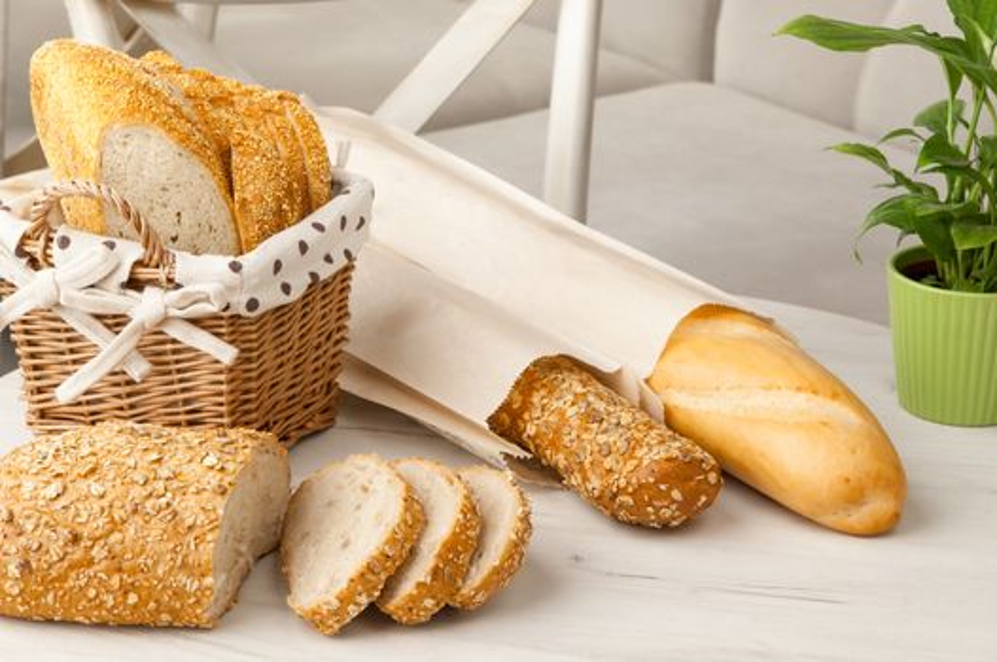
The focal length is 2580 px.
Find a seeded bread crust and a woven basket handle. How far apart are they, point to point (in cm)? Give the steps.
Seeded bread crust: at (606, 447), depth ≈ 181.0 cm
Woven basket handle: at (97, 193), depth ≈ 172.2 cm
Gap across the image ≈ 38.5 cm
Depth gap = 181.0 − 172.2 = 8.8 cm
Straight-line distance = √(gap across the image² + depth gap²) = √(38.5² + 8.8²) = 39.5 cm
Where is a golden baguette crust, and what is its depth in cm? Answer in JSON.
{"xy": [780, 420], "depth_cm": 183.8}
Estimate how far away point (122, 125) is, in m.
1.79
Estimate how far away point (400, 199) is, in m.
2.10
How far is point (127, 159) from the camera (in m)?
1.80
